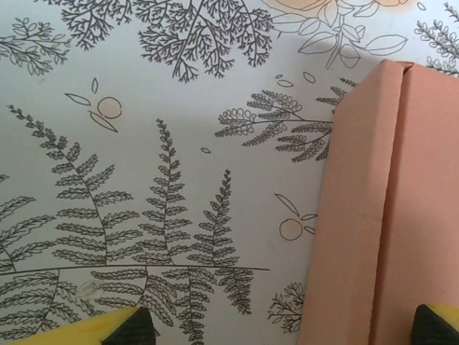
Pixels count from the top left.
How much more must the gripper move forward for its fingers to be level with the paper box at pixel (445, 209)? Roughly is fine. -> 1 in.
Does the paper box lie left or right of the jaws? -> Right.
